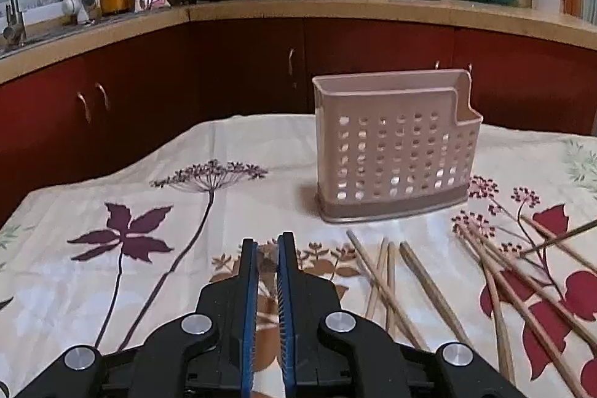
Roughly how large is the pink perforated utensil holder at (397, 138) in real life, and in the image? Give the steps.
Real span ≈ 15.8 cm
Opposite edges: (394, 72), (402, 216)
Span in the image = √((402 − 394)² + (216 − 72)²) = 144 px
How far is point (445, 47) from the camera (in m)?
0.725
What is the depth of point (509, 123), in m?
0.724
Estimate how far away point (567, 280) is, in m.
0.265
